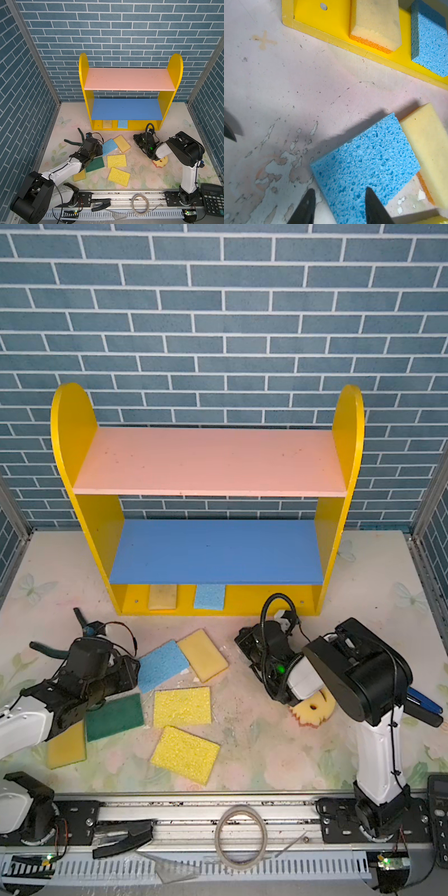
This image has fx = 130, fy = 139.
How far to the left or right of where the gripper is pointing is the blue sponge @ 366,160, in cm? right 3.2 cm
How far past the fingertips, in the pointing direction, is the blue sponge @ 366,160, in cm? 4.4 cm
